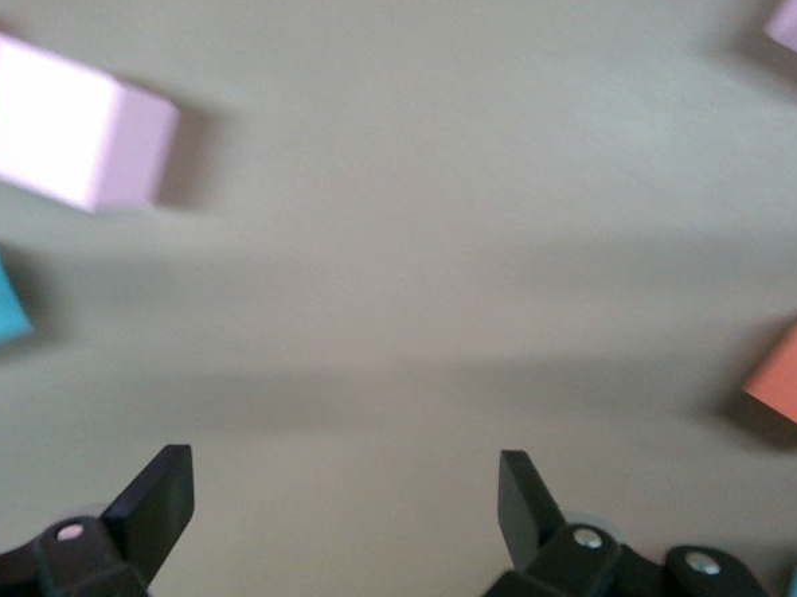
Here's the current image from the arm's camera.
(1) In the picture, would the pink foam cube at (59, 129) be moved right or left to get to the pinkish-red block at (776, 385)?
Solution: Right.
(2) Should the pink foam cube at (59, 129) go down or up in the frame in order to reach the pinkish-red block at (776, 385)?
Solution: Down.
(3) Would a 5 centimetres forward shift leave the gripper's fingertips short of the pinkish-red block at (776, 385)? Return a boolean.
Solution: True
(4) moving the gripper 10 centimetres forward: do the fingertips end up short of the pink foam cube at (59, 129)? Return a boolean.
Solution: False
